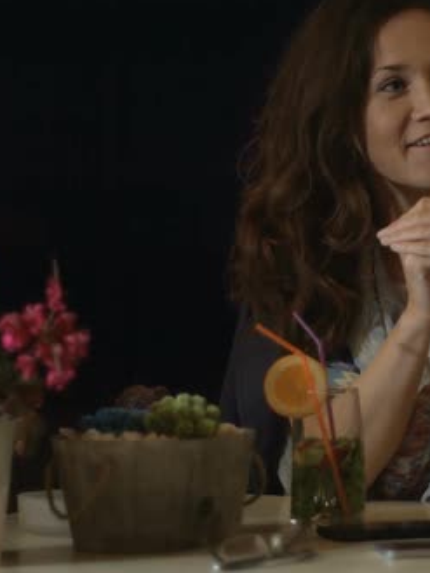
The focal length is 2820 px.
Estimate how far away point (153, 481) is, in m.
2.818
